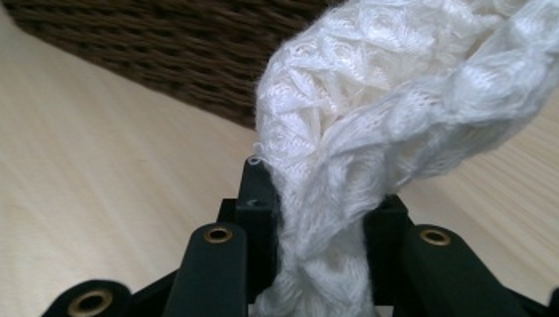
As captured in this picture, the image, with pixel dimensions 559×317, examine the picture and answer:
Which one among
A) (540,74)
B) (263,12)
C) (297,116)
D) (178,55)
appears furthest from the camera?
(178,55)

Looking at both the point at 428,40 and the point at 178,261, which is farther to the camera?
the point at 178,261

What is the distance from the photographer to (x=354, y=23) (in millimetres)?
91

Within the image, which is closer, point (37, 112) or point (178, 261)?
point (178, 261)

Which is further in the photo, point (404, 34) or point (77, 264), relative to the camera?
point (77, 264)

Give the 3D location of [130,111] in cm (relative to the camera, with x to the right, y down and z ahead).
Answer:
(-9.5, -3.0, 21.8)

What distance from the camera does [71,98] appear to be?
8.73 inches

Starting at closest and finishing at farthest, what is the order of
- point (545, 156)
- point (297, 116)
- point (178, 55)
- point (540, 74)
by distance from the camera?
1. point (540, 74)
2. point (297, 116)
3. point (178, 55)
4. point (545, 156)

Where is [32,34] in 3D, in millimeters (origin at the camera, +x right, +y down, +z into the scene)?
(-182, -92, 249)

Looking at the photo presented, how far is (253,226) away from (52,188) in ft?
0.52

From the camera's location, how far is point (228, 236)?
0.07 meters

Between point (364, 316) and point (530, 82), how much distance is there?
2.27 inches

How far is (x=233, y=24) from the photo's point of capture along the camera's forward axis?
0.545 feet

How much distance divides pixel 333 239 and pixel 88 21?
212 millimetres

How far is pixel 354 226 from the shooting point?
7.7 centimetres

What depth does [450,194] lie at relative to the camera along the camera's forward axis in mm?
198

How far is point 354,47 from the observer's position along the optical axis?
8.8 centimetres

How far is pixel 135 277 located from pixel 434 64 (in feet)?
0.50

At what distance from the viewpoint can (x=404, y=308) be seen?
2.63 inches

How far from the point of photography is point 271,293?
0.08 m

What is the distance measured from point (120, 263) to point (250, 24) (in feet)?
0.42

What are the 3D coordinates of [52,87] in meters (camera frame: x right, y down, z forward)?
(-0.151, -0.047, 0.226)
